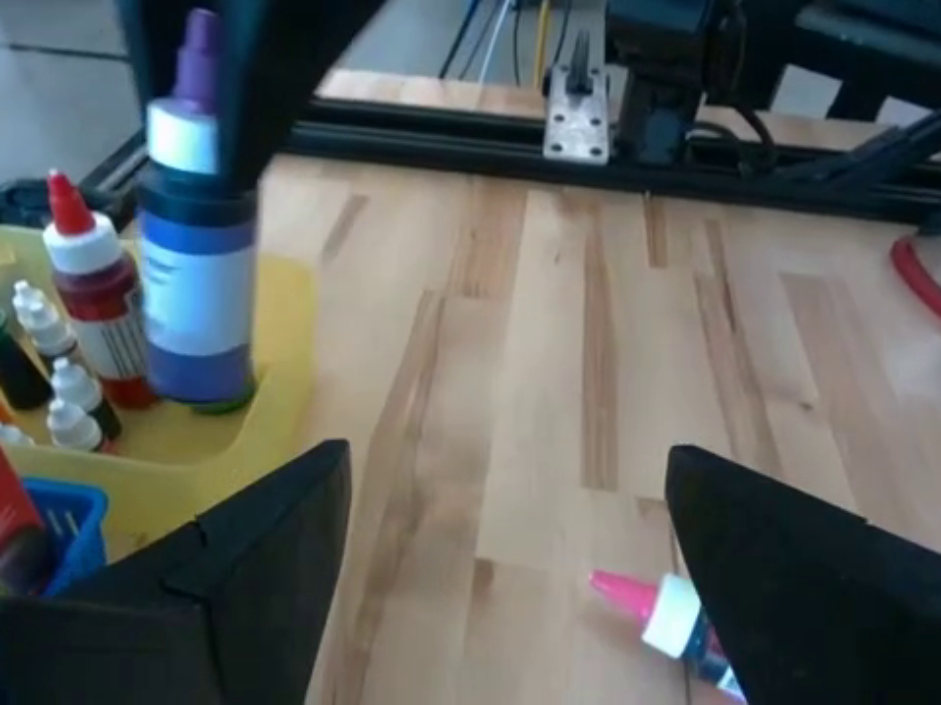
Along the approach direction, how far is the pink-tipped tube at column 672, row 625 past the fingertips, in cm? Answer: 9 cm
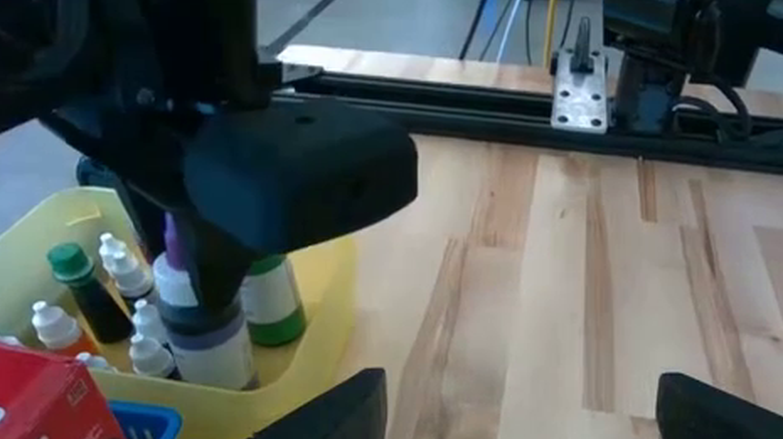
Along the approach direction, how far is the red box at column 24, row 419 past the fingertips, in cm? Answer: 3 cm
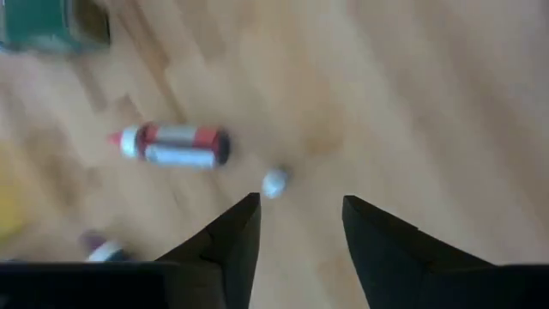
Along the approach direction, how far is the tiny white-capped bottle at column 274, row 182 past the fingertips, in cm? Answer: 14 cm
